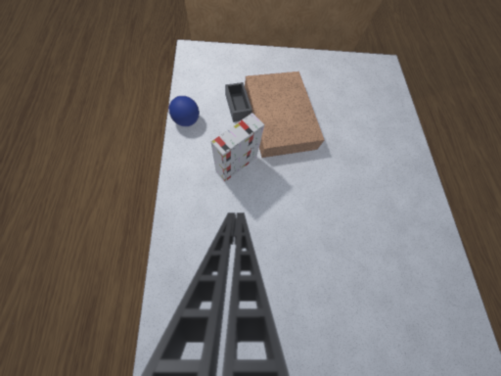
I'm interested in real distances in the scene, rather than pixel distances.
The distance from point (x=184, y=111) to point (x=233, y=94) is 155 mm.
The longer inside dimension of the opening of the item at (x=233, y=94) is 75 mm.
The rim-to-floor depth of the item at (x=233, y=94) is 29 mm.
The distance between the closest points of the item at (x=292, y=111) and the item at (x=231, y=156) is 12 mm.
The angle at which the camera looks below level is 70°.
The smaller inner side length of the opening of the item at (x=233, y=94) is 35 mm.
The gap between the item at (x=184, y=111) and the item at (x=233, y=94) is 73 mm.
